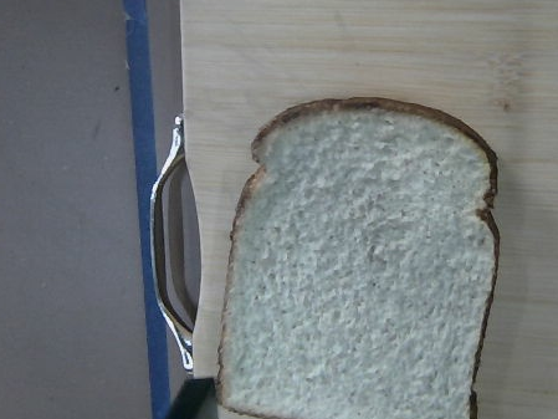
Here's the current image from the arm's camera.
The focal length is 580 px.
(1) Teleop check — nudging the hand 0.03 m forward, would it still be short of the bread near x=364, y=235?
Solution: Yes.
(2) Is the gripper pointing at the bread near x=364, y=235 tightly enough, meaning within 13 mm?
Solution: No.
